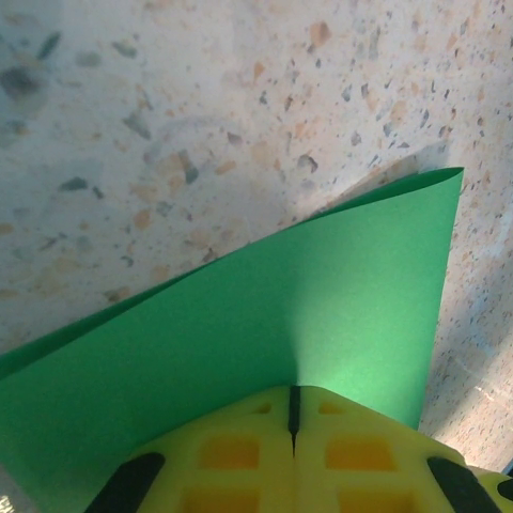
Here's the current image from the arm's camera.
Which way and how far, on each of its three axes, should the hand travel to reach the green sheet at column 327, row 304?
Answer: 0.007 m to the right; 0.025 m up; 0.004 m forward
